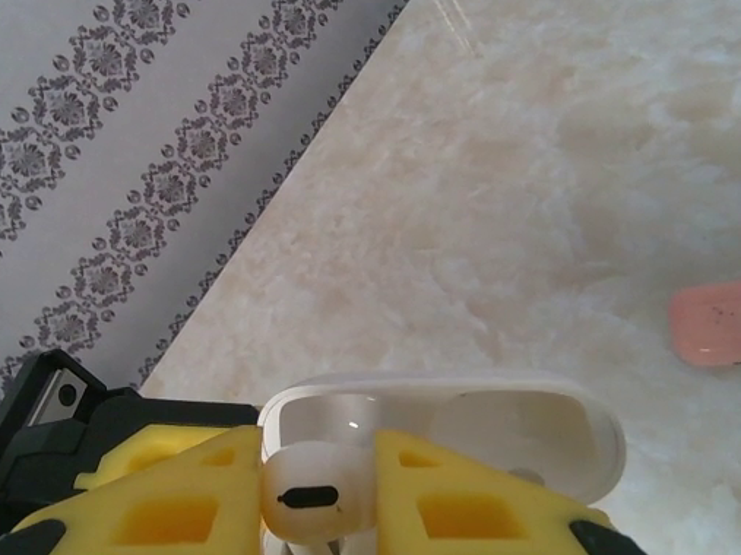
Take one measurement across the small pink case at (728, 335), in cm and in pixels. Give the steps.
Actual size ≈ 4.3 cm
Edge pixels: (726, 284), (730, 364)
Size in pixels = √((730 − 726)² + (364 − 284)²) = 80 px
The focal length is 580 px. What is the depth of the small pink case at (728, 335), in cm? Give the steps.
Distance = focal length × actual size / size in pixels = 580 × 4.3 / 80 = 31.2 cm
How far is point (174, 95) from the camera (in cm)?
59.9
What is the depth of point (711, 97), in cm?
38.6
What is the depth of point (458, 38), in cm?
57.9
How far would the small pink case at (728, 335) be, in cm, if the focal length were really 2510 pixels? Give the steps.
Distance = focal length × actual size / size in pixels = 2510 × 4.3 / 80 = 134.9 cm
